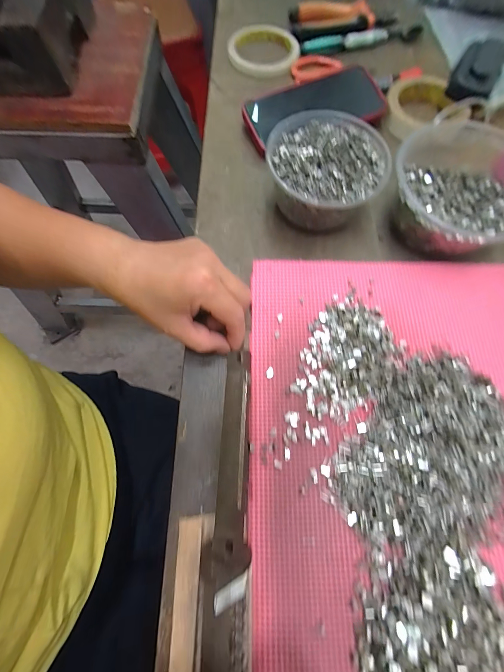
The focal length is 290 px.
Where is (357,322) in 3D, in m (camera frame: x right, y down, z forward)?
(0.093, -0.012, 0.256)

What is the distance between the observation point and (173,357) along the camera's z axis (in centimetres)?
98.3

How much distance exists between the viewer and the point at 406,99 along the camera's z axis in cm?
37.5

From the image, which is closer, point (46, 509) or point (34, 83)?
point (46, 509)

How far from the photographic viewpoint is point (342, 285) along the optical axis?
27.4cm

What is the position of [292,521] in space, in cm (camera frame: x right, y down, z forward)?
(2.9, 13.6, 21.3)

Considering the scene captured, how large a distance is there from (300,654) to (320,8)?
691 millimetres

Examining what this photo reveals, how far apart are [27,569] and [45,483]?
52 mm

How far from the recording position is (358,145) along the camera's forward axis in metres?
0.272

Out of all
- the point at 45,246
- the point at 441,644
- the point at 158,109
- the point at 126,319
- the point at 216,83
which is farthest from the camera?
the point at 126,319

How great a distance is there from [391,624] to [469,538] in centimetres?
8.0

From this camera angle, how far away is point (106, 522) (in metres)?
0.282

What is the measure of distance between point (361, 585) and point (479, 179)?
0.384m

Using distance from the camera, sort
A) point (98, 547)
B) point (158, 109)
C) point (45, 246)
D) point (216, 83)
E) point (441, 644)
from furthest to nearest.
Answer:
point (158, 109), point (216, 83), point (98, 547), point (45, 246), point (441, 644)

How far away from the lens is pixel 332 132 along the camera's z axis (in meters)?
0.282

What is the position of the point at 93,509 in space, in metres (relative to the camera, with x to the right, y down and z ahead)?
(-0.150, 0.163, 0.274)

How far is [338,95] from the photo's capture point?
14.71 inches

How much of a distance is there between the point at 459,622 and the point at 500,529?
7.0 centimetres

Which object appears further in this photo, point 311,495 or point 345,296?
point 345,296

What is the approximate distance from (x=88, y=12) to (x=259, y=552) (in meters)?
0.821

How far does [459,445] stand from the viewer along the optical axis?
0.206 m

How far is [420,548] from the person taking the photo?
0.201 m
